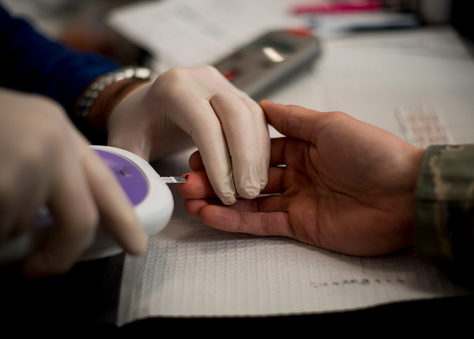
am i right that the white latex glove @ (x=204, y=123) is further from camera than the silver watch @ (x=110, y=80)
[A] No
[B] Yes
A
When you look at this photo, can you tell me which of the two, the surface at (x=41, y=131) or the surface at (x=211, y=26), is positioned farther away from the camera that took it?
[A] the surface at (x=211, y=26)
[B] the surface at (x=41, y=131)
A
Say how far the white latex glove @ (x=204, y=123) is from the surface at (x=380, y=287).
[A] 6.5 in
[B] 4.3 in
A
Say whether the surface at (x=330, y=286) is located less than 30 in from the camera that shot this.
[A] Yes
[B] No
A
